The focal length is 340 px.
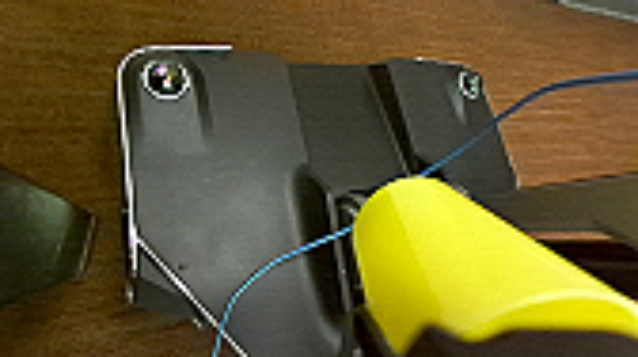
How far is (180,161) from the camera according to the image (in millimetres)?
425

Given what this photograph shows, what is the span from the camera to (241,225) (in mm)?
425

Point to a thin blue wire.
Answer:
[286, 256]

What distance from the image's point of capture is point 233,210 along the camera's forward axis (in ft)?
1.404

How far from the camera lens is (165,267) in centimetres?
37.9

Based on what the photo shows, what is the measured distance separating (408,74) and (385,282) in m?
0.558

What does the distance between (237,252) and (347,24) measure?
27.54 inches

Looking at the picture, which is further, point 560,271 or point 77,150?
point 77,150

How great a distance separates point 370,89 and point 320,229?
1.026 ft

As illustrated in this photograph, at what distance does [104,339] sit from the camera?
1.947 feet

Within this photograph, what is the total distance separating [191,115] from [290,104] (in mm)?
138

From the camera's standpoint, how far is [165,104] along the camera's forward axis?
0.439 metres

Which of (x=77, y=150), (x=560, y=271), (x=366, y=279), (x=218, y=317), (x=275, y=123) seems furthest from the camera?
(x=77, y=150)

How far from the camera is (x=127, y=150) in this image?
1.337 feet

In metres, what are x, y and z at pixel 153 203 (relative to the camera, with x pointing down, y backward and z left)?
(0.028, -0.399, 0.191)

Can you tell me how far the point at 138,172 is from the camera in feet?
1.324

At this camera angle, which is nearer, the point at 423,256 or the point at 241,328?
the point at 423,256

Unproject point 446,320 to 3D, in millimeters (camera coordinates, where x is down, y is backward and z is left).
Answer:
(41, -99, -36)
